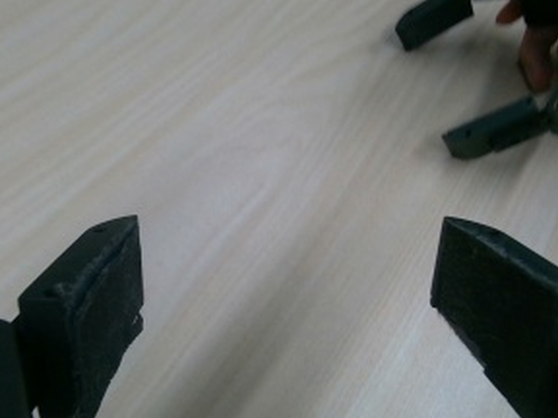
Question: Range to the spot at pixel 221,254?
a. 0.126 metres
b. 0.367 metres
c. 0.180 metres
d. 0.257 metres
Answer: c. 0.180 metres

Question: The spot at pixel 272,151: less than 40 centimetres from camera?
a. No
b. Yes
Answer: b. Yes

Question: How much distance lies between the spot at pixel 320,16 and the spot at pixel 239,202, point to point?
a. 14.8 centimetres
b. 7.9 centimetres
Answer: a. 14.8 centimetres

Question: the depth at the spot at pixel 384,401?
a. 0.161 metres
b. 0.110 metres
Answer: a. 0.161 metres

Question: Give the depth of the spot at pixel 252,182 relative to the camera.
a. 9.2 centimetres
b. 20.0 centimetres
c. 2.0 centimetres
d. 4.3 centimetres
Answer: b. 20.0 centimetres

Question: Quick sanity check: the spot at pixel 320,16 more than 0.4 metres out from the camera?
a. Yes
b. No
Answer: b. No

